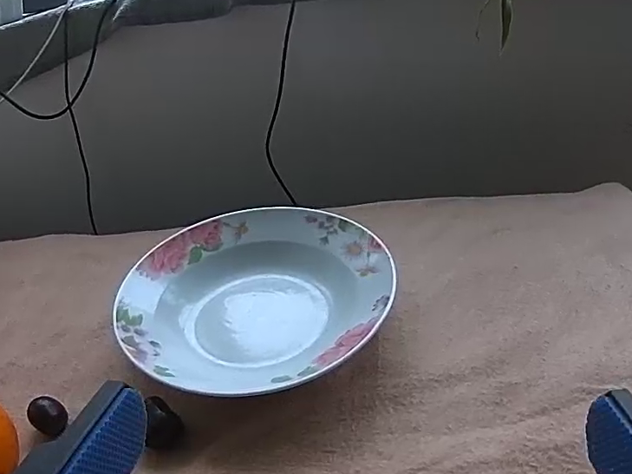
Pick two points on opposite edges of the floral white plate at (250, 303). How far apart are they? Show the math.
Physical size ≈ 17.5 cm
Edge pixels: (114, 330), (395, 273)
Size in pixels = √((395 − 114)² + (330 − 273)²) = 287 px
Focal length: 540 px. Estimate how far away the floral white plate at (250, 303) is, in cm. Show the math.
Distance = focal length × physical size ÷ size in pixels = 540 × 17.5 ÷ 287 = 32.9 cm
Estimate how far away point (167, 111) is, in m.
0.528
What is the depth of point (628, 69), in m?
0.556
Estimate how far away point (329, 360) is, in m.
0.270
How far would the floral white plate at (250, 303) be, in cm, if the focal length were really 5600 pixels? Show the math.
Distance = focal length × physical size ÷ size in pixels = 5600 × 17.5 ÷ 287 = 341.5 cm
